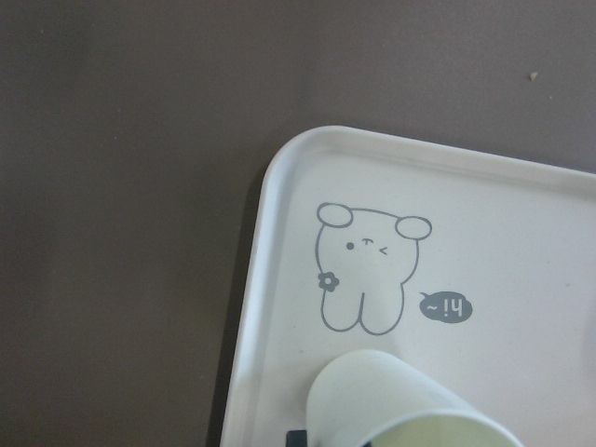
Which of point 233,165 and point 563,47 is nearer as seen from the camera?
point 233,165

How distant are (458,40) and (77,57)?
0.627 feet

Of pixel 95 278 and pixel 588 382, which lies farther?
pixel 588 382

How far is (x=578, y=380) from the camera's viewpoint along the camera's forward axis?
0.754 feet

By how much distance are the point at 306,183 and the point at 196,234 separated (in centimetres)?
5.9

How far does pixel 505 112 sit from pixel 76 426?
0.27m

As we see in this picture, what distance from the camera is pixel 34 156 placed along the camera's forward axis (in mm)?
202

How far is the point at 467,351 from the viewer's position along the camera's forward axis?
22.4 cm

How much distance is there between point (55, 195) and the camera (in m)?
0.20

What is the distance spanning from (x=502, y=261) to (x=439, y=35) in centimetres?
12.2

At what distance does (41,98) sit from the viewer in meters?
0.20

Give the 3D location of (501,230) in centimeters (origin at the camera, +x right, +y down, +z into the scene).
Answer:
(10.6, 0.2, 22.7)

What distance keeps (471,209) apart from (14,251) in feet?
0.74

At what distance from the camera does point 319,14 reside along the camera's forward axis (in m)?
0.22

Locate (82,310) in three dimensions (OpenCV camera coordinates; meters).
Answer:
(-0.102, 0.040, 0.204)

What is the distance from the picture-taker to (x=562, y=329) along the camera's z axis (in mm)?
230

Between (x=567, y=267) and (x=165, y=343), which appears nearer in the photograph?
(x=165, y=343)

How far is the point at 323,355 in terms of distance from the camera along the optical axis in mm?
215

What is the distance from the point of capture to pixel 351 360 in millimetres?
214

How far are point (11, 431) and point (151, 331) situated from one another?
7.7cm

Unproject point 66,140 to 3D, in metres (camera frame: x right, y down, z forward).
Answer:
(-0.109, -0.041, 0.204)
